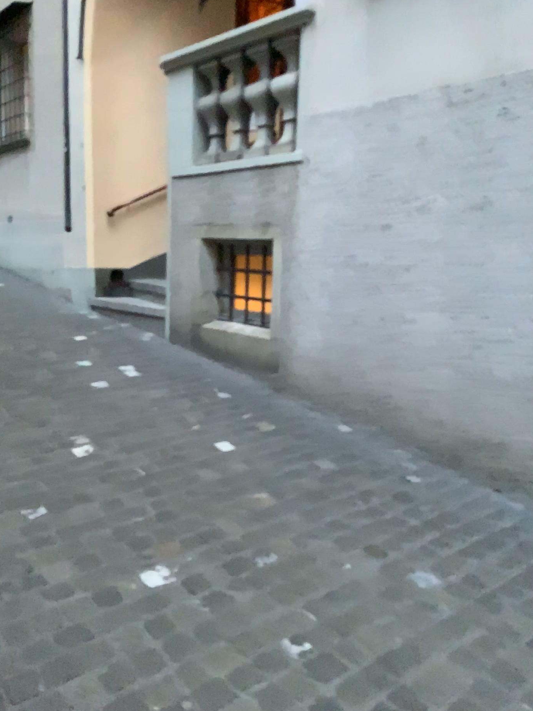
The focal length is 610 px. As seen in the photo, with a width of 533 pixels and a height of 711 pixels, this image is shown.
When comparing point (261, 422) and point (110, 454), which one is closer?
point (110, 454)

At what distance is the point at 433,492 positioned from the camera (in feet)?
9.94

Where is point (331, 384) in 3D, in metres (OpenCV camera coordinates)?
(0.41, 0.18, 3.87)

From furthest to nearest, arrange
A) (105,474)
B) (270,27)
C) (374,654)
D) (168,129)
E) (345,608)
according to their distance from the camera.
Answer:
(168,129), (270,27), (105,474), (345,608), (374,654)

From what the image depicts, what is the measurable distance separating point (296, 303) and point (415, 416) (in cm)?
112

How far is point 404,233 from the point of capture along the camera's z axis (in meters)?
3.39

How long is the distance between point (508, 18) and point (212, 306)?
9.41ft

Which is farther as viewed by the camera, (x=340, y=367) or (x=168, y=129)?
(x=168, y=129)

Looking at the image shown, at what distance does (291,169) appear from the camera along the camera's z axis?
398cm

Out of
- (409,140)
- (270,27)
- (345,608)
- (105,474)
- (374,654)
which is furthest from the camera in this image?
(270,27)

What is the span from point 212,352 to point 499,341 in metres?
2.36

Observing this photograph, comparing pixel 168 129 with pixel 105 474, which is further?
pixel 168 129

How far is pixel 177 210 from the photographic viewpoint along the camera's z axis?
16.2 feet

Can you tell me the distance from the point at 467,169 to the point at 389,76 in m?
0.76

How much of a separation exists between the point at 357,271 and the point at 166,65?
99.7 inches

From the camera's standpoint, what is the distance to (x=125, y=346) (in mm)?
4932

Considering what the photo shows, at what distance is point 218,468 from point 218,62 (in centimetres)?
311

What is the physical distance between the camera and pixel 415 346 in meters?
3.41

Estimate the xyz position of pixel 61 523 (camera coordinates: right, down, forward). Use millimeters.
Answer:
(-821, 674, 2438)

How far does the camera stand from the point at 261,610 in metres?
2.06

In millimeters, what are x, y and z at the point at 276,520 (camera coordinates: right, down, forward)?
(42, 714, 2632)

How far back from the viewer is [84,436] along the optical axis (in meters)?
3.25

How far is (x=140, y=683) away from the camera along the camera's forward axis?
1.72m
